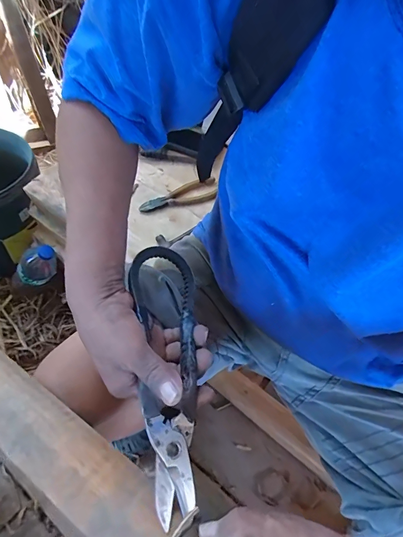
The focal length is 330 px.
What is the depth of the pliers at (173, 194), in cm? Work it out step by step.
Edge pixels: (138, 208), (215, 192)
Actual span across the line of sight: about 16.3 cm
Span in the image = sqrt((215 - 138)^2 + (208 - 192)^2) = 79 px
Depth = focal length * actual span / span in the image = 330 * 16.3 / 79 = 68.1 cm
